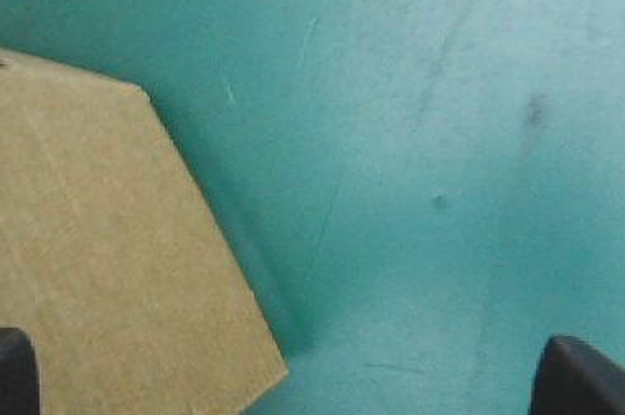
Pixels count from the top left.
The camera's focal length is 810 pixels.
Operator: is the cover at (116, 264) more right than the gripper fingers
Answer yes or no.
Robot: No.
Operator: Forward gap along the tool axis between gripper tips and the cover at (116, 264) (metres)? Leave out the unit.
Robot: 0.074
